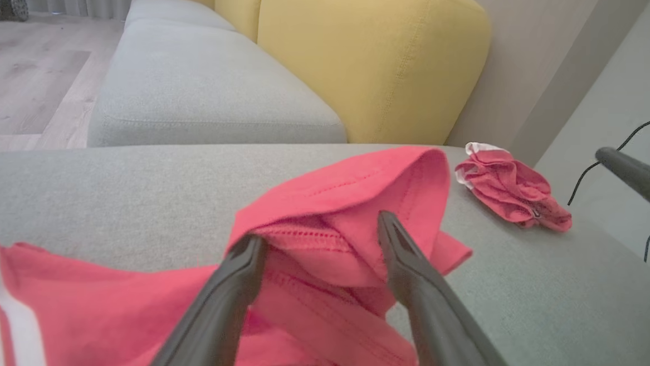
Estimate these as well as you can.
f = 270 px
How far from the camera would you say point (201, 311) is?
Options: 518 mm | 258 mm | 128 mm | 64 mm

64 mm

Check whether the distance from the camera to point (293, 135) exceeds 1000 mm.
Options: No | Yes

No

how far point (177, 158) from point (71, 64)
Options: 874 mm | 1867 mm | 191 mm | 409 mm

1867 mm

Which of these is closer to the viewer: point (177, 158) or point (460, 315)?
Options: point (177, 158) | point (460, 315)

point (460, 315)

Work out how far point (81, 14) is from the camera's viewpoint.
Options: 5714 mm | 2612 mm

2612 mm

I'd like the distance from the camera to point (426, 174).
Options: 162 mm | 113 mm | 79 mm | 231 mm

113 mm

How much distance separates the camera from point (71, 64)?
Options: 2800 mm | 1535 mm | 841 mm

1535 mm

